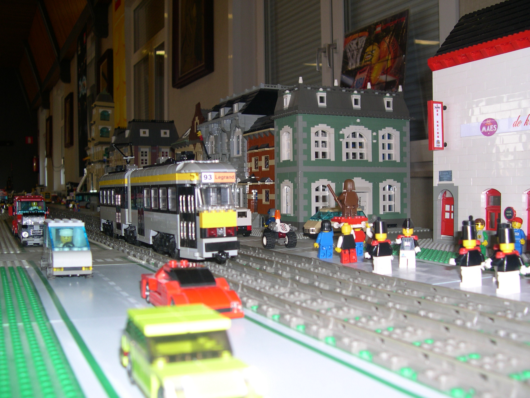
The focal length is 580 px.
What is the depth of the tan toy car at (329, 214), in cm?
93.9
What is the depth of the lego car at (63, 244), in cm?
54.4
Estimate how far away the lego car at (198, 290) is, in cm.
38.8
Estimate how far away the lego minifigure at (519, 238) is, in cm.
62.5
